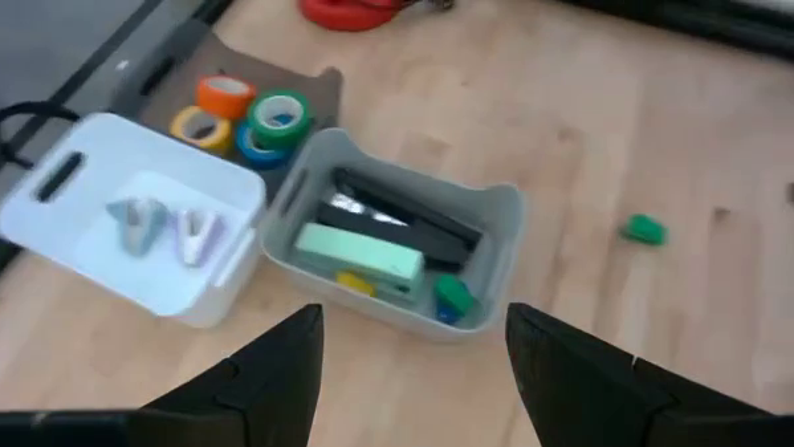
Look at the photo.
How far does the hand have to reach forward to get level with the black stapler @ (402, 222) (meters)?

Around 0.296 m.

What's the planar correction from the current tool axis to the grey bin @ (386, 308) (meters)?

Left 0.001 m / down 0.104 m.

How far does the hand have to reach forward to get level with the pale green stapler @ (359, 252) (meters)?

Around 0.251 m.

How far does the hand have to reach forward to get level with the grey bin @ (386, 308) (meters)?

Around 0.195 m.

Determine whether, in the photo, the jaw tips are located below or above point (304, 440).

Above.

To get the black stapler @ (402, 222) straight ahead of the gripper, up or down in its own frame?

Down.

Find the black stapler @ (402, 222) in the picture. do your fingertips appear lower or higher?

Lower.

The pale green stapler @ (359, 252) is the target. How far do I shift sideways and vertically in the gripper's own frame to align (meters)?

Left 0.023 m / down 0.080 m.

